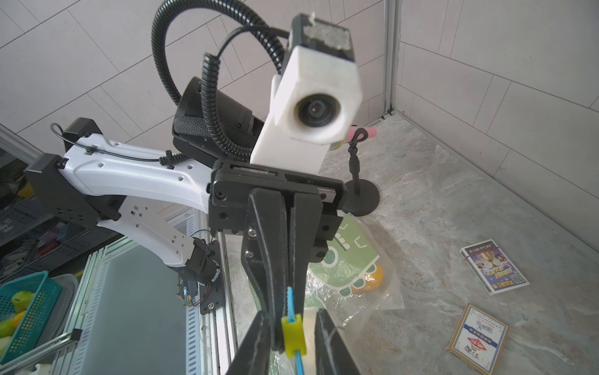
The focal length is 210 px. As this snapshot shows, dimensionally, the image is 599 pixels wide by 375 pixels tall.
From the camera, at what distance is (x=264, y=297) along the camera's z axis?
4.69 inches

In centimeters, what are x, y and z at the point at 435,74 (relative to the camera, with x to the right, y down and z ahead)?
(38.6, -30.9, 56.0)

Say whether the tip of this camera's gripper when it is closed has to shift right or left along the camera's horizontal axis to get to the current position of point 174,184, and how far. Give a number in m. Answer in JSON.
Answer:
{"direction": "left", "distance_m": 0.146}

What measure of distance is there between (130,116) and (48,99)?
165 millimetres

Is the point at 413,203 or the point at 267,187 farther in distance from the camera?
the point at 413,203

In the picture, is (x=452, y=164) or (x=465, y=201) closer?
(x=465, y=201)

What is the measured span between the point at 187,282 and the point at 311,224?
60.6 cm

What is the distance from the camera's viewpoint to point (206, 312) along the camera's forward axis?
21.76 inches

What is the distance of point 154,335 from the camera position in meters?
0.57

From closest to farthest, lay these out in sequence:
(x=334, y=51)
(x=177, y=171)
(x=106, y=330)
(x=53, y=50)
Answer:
1. (x=334, y=51)
2. (x=177, y=171)
3. (x=53, y=50)
4. (x=106, y=330)

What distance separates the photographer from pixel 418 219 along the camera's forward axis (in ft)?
1.72

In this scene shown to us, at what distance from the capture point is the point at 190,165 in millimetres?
267

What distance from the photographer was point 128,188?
10.56 inches

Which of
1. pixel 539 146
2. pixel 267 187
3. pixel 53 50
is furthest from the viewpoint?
pixel 53 50

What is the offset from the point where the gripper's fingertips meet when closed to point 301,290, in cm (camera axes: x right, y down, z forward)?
(0.5, -0.7, 1.2)

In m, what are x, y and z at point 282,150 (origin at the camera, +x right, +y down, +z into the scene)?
(-0.006, -0.030, 0.142)

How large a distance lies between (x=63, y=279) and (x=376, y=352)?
151.2 cm

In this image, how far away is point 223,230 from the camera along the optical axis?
0.16 metres

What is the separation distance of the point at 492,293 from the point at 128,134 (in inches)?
37.68

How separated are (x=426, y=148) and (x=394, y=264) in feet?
1.19

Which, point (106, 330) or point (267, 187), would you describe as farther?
point (106, 330)

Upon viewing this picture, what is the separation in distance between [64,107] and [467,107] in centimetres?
101.4

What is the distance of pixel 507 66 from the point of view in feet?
1.33

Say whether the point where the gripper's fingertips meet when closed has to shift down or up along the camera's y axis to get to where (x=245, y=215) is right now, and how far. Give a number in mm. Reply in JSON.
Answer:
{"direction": "up", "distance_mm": 39}

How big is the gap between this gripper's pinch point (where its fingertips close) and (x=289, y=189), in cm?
6.9

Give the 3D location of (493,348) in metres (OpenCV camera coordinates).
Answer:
(0.341, 0.234, 0.350)

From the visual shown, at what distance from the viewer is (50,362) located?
0.64m
